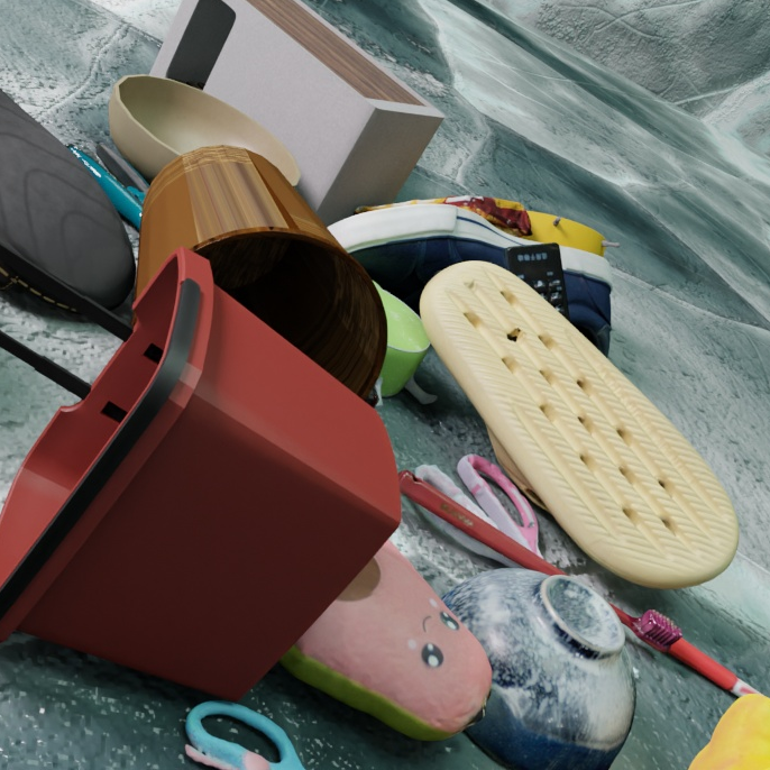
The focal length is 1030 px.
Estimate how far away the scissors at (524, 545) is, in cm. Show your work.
Edges: (413, 474), (631, 630)
Actual span parallel to the image plane ~ 15.5 cm
Apparent span = sqrt((631 - 413)**2 + (630 - 474)**2) = 268 px
Distance from the camera = focal length * actual span / apparent span = 1030 * 15.5 / 268 = 59.6 cm
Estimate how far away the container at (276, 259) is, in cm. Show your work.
Edges: (142, 211), (386, 322)
Actual span parallel to the image plane ~ 15.3 cm
Apparent span = sqrt((386 - 142)**2 + (322 - 211)**2) = 268 px
Distance from the camera = focal length * actual span / apparent span = 1030 * 15.3 / 268 = 58.8 cm
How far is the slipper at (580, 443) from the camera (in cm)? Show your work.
Edges: (427, 282), (715, 578)
Actual span parallel to the image plane ~ 27.2 cm
Apparent span = sqrt((715 - 427)**2 + (578 - 282)**2) = 413 px
Distance from the camera = focal length * actual span / apparent span = 1030 * 27.2 / 413 = 67.8 cm
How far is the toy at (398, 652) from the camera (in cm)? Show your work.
Edges: (335, 600), (472, 723)
Actual span parallel to the image plane ~ 8.3 cm
Apparent span = sqrt((472 - 335)**2 + (723 - 600)**2) = 184 px
Distance from the camera = focal length * actual span / apparent span = 1030 * 8.3 / 184 = 46.5 cm
